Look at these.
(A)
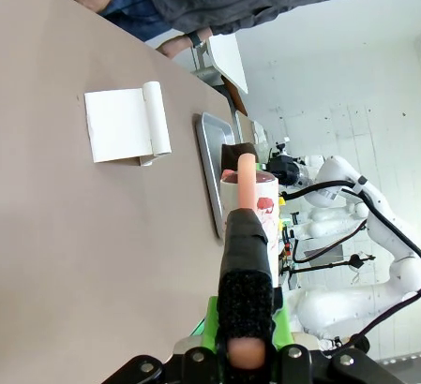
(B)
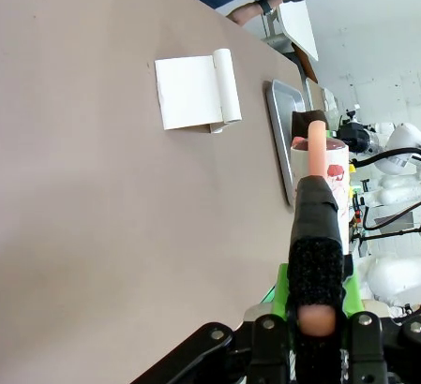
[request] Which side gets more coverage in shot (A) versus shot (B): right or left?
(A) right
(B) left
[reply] A
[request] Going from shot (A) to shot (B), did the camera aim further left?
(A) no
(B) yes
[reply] B
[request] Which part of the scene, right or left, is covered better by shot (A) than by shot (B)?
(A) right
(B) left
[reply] A
